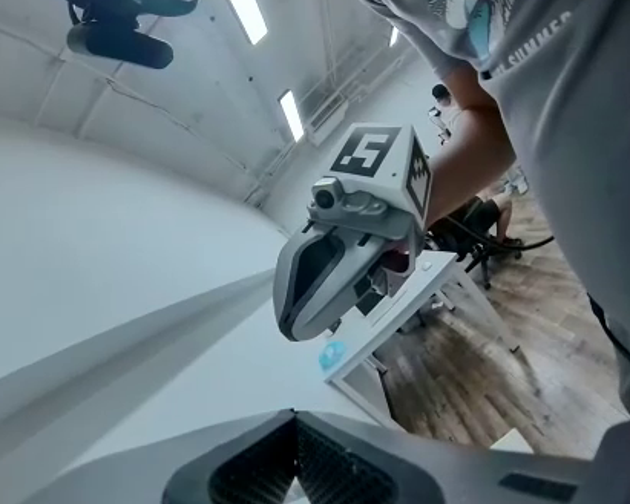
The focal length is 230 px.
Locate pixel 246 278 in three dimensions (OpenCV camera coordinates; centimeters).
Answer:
(-38.9, 14.2, 126.2)

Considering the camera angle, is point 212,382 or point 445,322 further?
point 445,322

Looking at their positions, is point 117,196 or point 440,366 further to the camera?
point 440,366

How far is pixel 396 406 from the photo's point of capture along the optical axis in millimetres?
1472

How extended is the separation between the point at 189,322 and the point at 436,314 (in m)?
2.058

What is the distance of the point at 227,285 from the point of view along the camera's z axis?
3.445ft

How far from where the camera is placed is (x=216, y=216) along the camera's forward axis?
193.4 cm

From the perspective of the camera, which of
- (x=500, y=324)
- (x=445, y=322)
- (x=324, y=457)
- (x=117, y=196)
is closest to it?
(x=324, y=457)

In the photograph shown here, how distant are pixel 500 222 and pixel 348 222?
2.081m

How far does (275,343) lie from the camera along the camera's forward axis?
116.1cm

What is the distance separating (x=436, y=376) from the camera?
1.415 metres

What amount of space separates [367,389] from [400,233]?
163.1cm

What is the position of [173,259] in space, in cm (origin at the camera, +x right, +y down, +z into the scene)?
(-56.6, 1.5, 84.0)

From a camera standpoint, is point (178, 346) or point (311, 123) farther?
point (311, 123)

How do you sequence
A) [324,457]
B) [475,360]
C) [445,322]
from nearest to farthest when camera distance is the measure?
[324,457]
[475,360]
[445,322]

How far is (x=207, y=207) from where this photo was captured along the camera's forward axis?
1.959 meters

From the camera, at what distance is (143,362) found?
20.74 inches

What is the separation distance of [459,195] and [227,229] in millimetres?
1811

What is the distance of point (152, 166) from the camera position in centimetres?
190.3

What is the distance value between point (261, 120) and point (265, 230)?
60.62 inches

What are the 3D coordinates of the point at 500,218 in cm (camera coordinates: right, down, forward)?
(146.7, -31.8, 162.2)

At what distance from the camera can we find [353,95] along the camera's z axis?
145.57 inches

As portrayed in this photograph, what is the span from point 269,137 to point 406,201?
3750mm
